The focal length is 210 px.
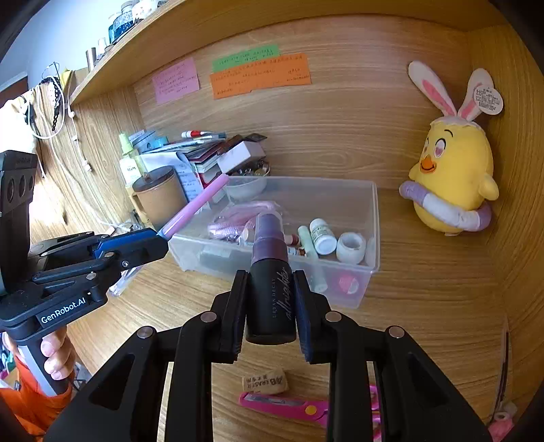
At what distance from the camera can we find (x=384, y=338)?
0.064 meters

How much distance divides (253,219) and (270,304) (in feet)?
0.689

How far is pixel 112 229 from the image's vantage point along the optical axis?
1.436 feet

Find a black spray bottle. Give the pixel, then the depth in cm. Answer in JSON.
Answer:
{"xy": [272, 299], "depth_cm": 9.4}

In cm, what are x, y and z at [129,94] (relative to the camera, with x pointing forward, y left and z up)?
(40.3, 38.6, 36.7)

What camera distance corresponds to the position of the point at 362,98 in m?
0.292

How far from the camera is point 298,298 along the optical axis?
0.304 ft

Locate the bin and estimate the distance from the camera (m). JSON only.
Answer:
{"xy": [374, 238], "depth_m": 0.184}

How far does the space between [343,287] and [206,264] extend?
0.558 ft

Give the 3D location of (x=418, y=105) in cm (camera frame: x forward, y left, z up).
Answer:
(25.2, -26.6, 21.2)

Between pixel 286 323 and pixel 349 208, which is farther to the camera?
pixel 349 208

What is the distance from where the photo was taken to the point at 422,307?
177mm

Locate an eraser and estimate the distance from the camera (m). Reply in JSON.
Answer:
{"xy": [265, 383], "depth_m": 0.149}

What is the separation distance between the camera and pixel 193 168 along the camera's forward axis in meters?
0.381

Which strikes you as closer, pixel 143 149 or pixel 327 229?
pixel 327 229

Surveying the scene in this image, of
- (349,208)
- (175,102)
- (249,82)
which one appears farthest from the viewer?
(175,102)

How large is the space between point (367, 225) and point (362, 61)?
0.282 meters

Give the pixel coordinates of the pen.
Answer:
[197,207]

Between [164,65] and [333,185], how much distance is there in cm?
48.4

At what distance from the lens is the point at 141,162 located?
1.221ft

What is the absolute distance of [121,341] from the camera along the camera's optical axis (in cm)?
20.2
